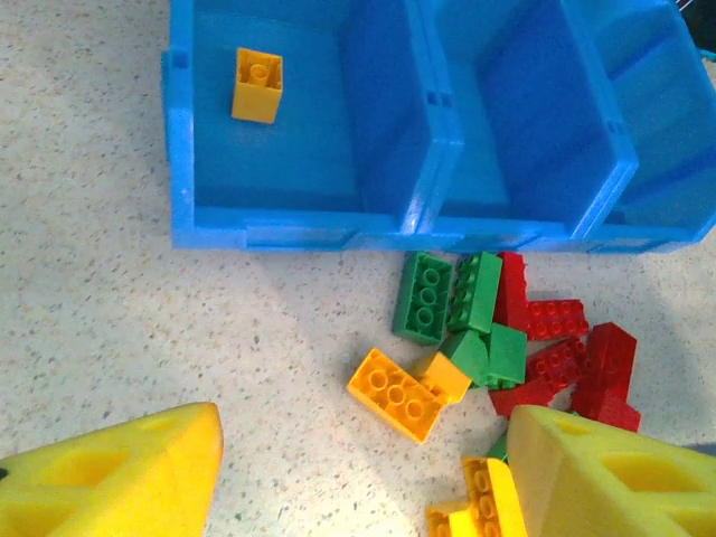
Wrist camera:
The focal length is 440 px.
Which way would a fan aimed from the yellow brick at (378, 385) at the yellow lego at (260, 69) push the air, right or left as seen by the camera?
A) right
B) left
B
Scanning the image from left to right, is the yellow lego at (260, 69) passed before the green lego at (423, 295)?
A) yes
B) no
A
